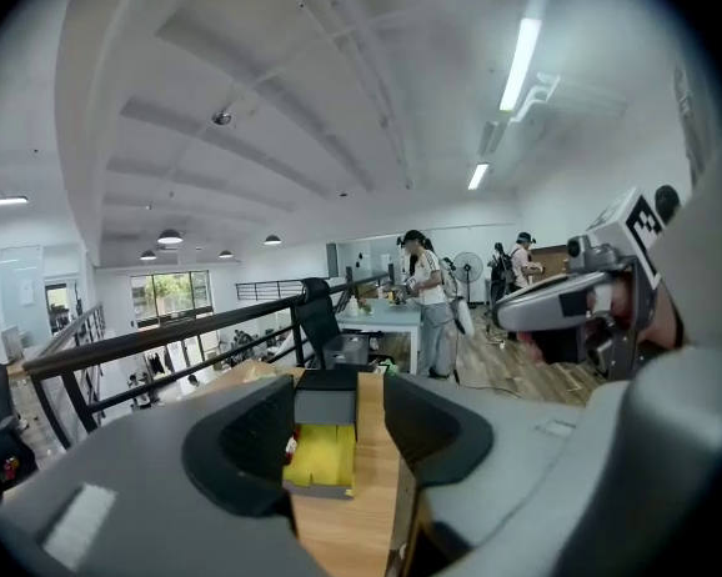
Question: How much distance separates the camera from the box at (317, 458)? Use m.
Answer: 0.35

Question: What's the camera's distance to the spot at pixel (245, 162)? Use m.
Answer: 3.11

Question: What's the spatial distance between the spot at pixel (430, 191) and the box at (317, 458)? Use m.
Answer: 6.19

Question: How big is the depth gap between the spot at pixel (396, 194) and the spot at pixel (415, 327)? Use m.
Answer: 4.02

